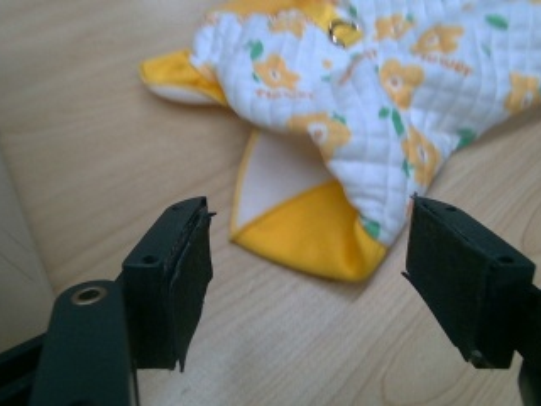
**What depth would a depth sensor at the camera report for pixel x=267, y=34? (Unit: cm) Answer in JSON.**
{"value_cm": 23.2}

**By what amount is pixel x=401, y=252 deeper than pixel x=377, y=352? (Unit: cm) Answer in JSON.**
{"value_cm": 2.4}

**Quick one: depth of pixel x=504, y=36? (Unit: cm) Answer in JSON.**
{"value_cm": 20.1}

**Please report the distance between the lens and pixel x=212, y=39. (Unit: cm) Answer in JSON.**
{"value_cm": 24.4}

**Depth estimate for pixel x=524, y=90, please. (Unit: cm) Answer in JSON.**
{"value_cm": 19.9}

